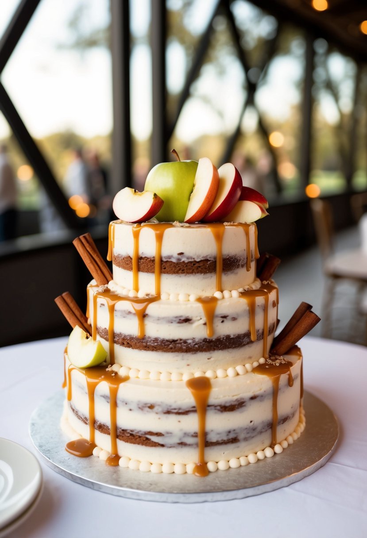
Question: Am I right that the three-tiered cake seen at (x=185, y=353) is wider than 18 cm?
Answer: Yes.

Question: Measure the width of the green apple slice seen at (x=84, y=350) from the image.
Answer: About 3.7 cm.

Question: how big is the apple slice seen at (x=202, y=190) lengthwise
Answer: About 7.3 cm.

